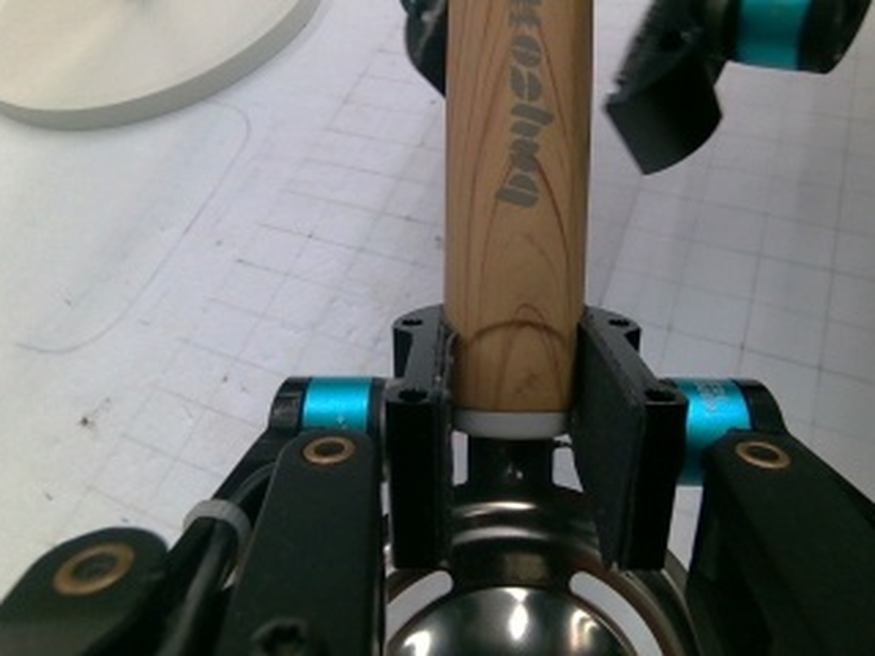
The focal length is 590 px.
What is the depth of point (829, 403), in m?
0.181
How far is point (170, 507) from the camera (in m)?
0.191
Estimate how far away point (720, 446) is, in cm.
7.1
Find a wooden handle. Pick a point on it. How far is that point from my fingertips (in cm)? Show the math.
Where the fingertips would meet: at (507, 360), depth ≈ 11.2 cm
Wooden handle: at (520, 39), depth ≈ 8.4 cm
Forward = object depth - fingertip depth = 8.4 - 11.2 = -2.8 cm
Right of the fingertips ≈ -0.1 cm
Down from the fingertips ≈ -4.7 cm
Total distance = sqrt(forward^2 + right^2 + down^2) = sqrt((-2.8)^2 + (-0.1)^2 + (-4.7)^2) = 5.5 cm
